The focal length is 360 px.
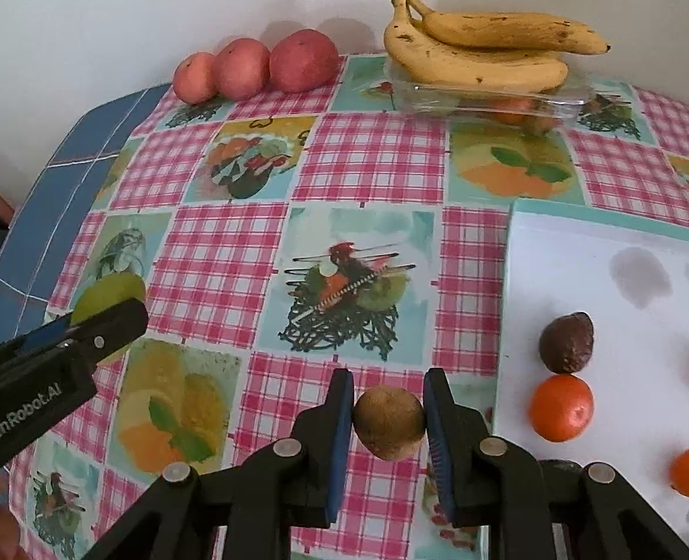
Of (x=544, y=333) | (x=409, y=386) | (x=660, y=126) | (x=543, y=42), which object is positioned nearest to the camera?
(x=544, y=333)

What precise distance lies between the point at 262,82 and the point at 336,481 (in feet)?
1.397

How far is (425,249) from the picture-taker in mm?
253

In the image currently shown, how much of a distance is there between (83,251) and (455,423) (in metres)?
0.426

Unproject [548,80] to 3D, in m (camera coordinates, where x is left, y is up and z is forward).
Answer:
(-0.171, 0.175, 0.242)

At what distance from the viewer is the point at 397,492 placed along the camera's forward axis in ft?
0.613

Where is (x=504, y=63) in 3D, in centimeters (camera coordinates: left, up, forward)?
(-12.9, 18.5, 24.4)

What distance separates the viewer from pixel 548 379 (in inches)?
6.75

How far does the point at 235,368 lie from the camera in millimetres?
243

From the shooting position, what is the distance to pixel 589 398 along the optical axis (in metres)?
0.155

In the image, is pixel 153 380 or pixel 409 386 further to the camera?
pixel 153 380

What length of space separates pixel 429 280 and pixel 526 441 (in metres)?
0.124

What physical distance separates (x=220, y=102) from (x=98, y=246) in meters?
0.230

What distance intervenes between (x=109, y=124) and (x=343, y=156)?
0.458m

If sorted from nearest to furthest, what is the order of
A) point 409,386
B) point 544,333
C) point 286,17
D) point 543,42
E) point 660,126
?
point 544,333, point 409,386, point 543,42, point 660,126, point 286,17

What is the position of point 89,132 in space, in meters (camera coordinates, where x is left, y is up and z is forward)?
(0.462, 0.260, 0.488)

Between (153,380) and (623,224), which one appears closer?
(623,224)

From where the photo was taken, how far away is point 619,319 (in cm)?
19.3

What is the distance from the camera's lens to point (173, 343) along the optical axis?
261 millimetres

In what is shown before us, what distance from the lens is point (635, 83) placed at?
0.299 m

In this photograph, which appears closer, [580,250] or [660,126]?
[580,250]

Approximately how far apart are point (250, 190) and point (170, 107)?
0.269 meters

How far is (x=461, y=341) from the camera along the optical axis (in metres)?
0.220
